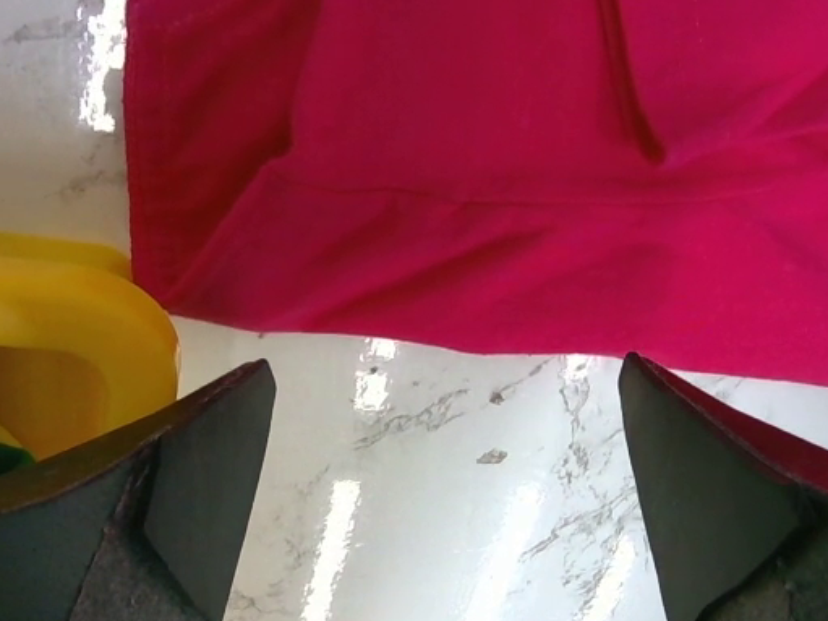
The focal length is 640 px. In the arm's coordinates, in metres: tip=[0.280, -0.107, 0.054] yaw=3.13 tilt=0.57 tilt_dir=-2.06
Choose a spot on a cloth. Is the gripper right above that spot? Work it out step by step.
Cloth: at (593, 128)
Where the gripper would land: (406, 315)
Gap right in the picture ≈ 0.055 m
Gap up in the picture ≈ 0.051 m
Picture right, in the arm's axes = (cos(yaw), sin(yaw)) = (cos(3.13), sin(3.13)) = (-1.000, 0.012)
Picture up, in the arm's axes = (-sin(yaw), cos(yaw)) = (-0.012, -1.000)
Move = gap right × picture right + gap up × picture up = 0.055 × (-1.000, 0.012) + 0.051 × (-0.012, -1.000) = (-0.056, -0.050) m
Target = tip + move = (0.280, -0.107) + (-0.056, -0.050) = (0.224, -0.157) m
Distance to move = √((-0.056)² + (-0.050)²) = 0.075 m
Lined up (within 0.02 m)? 0.075 ≥ 0.02, so no
